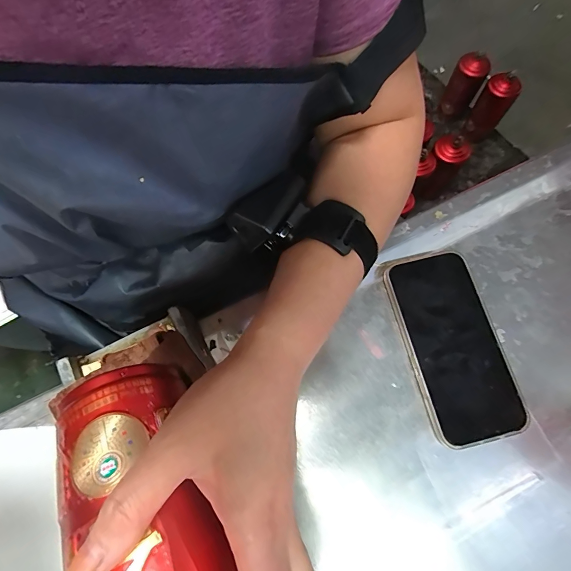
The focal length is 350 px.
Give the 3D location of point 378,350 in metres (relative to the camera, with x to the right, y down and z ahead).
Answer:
(0.081, 0.057, 0.302)

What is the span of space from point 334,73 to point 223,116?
81mm

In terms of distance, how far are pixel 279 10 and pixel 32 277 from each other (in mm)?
295

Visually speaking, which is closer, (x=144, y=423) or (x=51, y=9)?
(x=51, y=9)

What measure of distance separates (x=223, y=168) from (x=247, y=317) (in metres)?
0.130

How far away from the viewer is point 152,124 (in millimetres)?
189

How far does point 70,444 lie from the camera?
185mm

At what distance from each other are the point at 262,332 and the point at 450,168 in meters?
0.975

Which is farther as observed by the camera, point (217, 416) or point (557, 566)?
point (557, 566)

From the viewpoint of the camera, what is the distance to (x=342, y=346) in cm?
30.5

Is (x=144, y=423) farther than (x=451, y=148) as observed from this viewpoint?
No

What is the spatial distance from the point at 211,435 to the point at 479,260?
0.288 meters

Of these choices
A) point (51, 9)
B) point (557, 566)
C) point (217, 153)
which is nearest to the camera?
point (51, 9)

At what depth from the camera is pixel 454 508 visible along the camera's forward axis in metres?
0.271

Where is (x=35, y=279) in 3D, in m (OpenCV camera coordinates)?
(-0.227, -0.006, 0.317)

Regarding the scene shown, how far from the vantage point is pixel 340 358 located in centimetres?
30.1

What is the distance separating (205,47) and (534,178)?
0.331m

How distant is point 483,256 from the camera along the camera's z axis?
0.329 metres

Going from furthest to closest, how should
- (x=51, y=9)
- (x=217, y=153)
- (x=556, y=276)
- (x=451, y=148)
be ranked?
(x=451, y=148), (x=556, y=276), (x=217, y=153), (x=51, y=9)

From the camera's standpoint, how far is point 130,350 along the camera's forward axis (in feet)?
0.891

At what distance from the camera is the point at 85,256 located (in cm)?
22.6

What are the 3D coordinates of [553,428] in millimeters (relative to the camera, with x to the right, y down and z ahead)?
(222, 118, 288)

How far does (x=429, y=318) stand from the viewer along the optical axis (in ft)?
0.973
